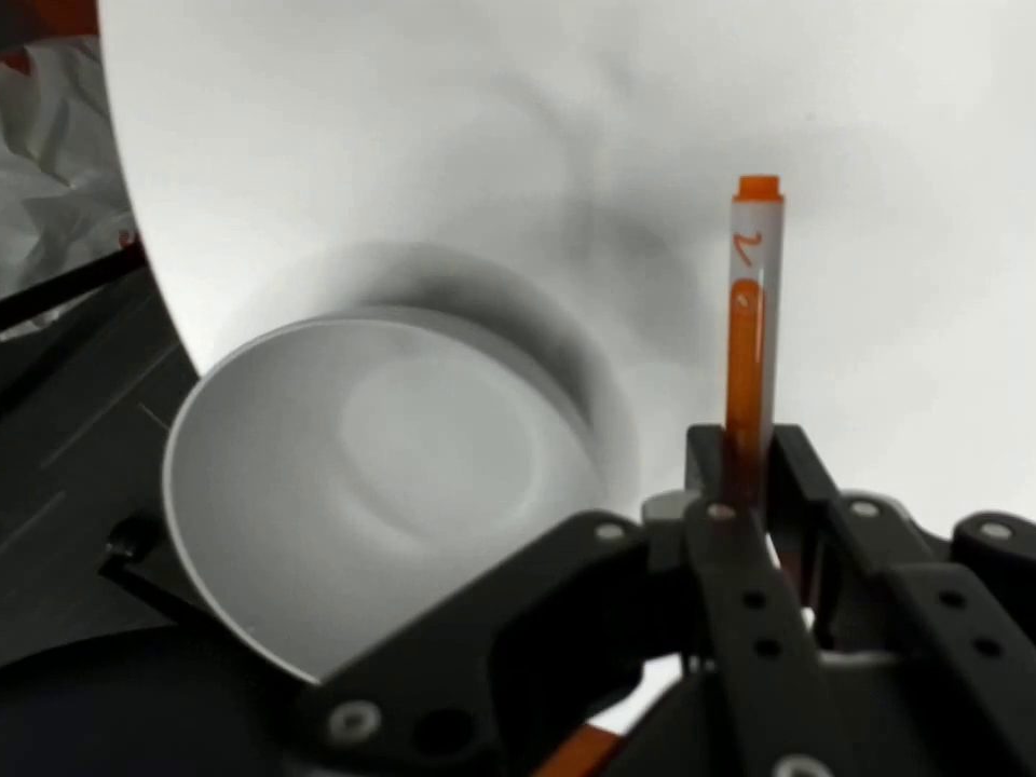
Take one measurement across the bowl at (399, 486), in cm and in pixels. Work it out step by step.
Physical size ≈ 15.9 cm
Opposite edges: (187, 573), (529, 358)
Size in the image = √((529 − 187)² + (573 − 358)²) = 404 px
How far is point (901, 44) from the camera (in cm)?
27.1
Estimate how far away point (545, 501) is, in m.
0.350
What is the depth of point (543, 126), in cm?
29.5
